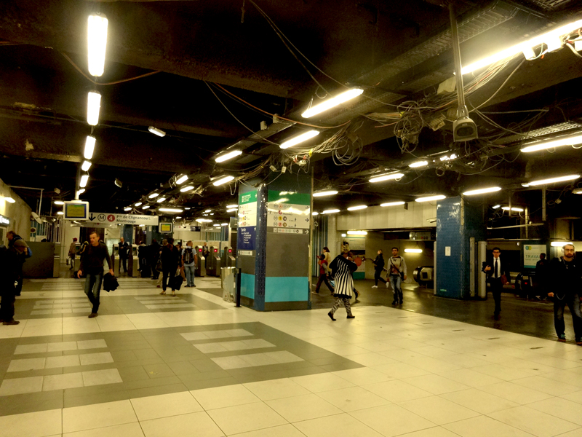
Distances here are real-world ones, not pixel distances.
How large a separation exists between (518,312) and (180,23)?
1011 centimetres

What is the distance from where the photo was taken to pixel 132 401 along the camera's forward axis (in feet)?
11.8

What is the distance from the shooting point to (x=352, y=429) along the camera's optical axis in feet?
10.4

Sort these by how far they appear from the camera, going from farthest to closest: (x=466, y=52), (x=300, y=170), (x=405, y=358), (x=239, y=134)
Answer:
(x=300, y=170), (x=239, y=134), (x=405, y=358), (x=466, y=52)

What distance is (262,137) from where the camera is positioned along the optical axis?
24.0 feet

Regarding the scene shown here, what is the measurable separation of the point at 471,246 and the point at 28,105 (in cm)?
1251

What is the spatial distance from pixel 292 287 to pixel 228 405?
19.1 ft

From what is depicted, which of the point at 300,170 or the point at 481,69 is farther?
the point at 300,170

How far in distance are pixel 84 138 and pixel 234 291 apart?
16.1 ft

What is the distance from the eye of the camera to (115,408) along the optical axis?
3.45 meters

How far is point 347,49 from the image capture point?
16.1 ft

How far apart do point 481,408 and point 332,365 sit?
5.78 ft

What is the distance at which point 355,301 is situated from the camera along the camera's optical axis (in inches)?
444

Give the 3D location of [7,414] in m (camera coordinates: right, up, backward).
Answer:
(-2.37, -1.64, -3.27)

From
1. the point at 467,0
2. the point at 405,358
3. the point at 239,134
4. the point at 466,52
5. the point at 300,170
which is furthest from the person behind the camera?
the point at 300,170

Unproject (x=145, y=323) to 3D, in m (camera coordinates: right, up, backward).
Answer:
(-2.70, -1.93, -7.23)

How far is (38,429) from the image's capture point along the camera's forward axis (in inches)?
119

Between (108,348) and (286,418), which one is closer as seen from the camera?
(286,418)

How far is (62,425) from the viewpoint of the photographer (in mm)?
3102

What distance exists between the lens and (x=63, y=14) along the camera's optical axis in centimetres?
386

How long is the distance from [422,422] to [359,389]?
856mm

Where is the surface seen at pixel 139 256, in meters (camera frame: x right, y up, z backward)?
(-6.76, -1.70, -17.44)

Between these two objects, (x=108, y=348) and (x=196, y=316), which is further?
(x=196, y=316)
